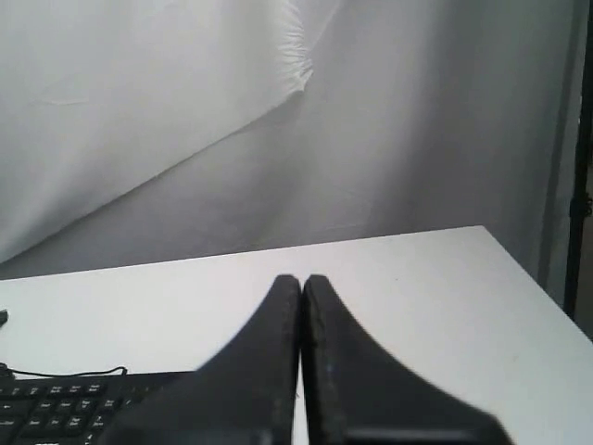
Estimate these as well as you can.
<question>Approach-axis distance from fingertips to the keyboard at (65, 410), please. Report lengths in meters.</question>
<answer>0.208 m.</answer>
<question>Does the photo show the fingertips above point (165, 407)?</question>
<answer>Yes.</answer>
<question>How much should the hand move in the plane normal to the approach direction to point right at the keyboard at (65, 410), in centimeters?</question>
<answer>19.5 cm left / 22.7 cm down.</answer>
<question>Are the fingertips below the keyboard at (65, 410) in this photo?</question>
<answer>No.</answer>
